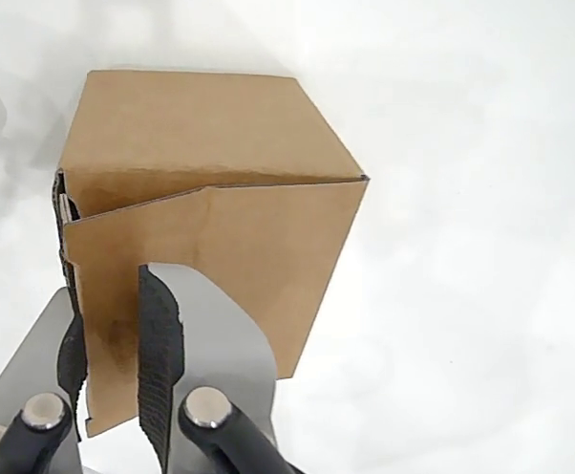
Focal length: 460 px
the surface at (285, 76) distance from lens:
19.4 cm.
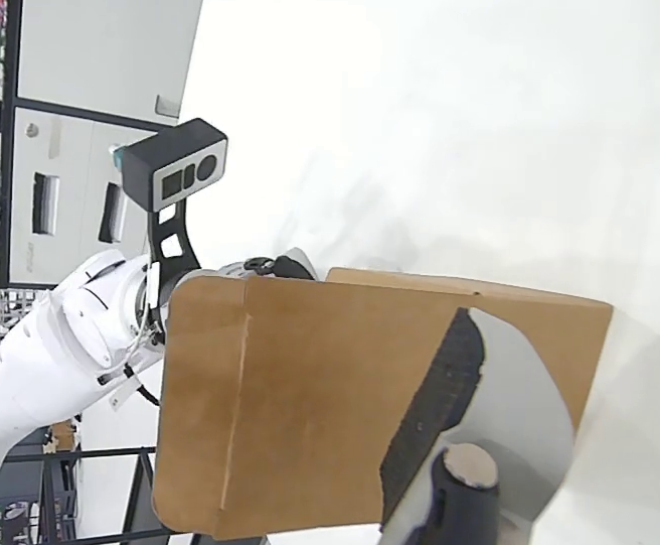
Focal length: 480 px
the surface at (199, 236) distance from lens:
56.9 cm.
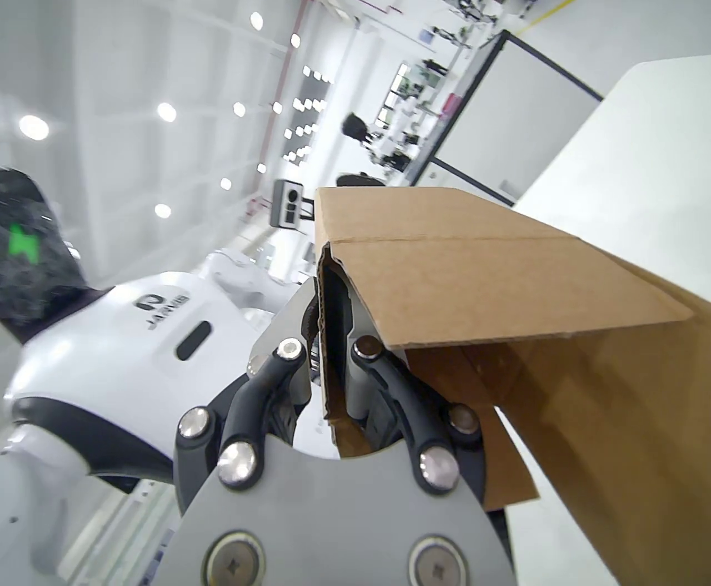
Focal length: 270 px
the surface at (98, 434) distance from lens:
27.5 cm.
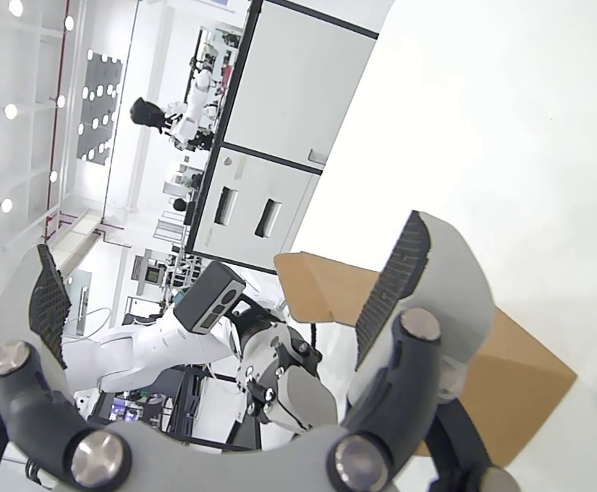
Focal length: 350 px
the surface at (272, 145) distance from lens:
89.6 cm.
